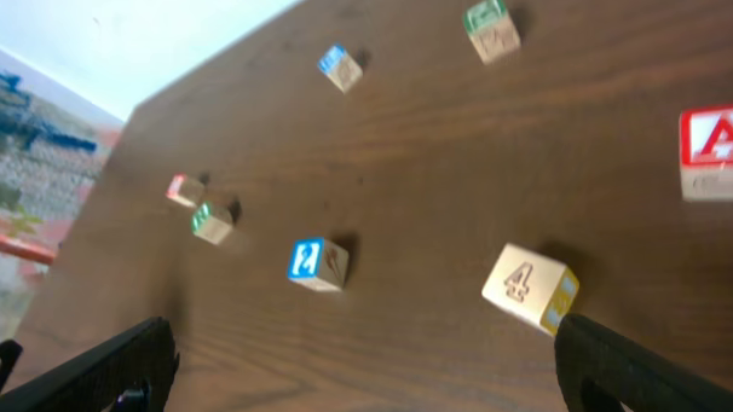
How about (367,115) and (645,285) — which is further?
(367,115)

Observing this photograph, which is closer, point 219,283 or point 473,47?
point 473,47

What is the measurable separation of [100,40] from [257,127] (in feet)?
2.03

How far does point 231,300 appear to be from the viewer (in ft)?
1.20

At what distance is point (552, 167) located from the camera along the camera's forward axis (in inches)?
9.25

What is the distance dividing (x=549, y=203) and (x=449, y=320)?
3.51 inches

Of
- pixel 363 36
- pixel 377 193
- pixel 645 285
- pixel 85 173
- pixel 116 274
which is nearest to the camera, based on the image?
pixel 645 285

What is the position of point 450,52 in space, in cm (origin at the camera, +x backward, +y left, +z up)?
(-33.7, -7.2, 13.2)

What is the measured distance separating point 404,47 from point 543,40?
13.8 centimetres

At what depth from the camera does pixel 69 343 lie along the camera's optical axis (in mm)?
551

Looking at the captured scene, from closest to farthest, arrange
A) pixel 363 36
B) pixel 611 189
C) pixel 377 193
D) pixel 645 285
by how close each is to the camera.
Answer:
pixel 645 285, pixel 611 189, pixel 377 193, pixel 363 36

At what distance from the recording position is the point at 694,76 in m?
0.21

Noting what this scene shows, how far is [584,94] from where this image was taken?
0.24 meters

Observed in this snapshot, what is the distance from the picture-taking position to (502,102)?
279 mm

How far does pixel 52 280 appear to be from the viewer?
2.410 ft

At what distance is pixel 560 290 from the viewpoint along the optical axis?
0.597ft

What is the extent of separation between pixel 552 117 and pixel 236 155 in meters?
0.38

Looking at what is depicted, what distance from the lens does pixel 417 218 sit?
27.9 cm

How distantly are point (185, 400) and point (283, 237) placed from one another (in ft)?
0.55

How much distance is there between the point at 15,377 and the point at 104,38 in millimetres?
674

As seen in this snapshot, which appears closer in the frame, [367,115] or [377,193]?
[377,193]

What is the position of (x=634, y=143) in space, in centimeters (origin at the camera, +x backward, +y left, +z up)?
(-21.3, -14.5, 3.4)

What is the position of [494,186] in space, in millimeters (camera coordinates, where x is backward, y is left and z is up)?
(-253, -82, 12)
